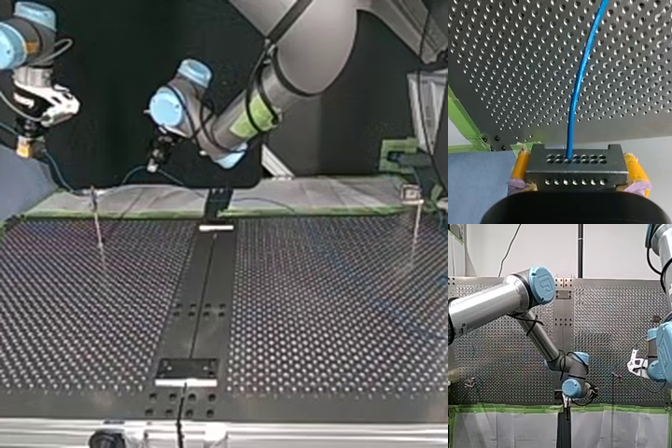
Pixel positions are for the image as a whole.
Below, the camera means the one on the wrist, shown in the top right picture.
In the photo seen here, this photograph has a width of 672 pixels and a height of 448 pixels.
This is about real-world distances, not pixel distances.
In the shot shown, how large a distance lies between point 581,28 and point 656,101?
0.179m

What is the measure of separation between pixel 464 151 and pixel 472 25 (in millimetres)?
329

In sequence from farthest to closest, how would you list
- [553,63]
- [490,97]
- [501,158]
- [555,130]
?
1. [501,158]
2. [555,130]
3. [490,97]
4. [553,63]

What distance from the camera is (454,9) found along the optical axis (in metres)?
0.407

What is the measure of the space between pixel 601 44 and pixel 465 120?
12.35 inches

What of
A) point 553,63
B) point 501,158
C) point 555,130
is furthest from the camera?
point 501,158

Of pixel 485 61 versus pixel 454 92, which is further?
pixel 454 92

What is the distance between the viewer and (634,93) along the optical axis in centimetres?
46.1

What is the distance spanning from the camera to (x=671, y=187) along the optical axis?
79.4cm

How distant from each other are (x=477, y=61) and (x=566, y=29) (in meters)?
0.160

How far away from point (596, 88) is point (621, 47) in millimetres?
86

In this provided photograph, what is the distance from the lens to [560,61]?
0.439 metres

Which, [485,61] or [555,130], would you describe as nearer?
[485,61]

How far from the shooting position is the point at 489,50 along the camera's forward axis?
44.3 cm

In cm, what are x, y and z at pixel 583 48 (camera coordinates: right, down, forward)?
(3.4, -9.3, 41.7)

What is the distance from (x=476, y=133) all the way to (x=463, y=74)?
0.152 metres

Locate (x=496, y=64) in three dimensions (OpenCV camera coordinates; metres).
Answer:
(-0.103, -0.076, 0.461)

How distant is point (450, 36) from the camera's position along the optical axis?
1.436ft

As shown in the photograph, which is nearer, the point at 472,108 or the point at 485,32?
the point at 485,32

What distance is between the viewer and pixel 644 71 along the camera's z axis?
0.429 meters

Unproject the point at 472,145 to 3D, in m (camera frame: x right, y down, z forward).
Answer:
(-0.192, 0.073, 0.628)

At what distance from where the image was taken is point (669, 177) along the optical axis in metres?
0.792

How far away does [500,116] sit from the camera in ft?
1.780
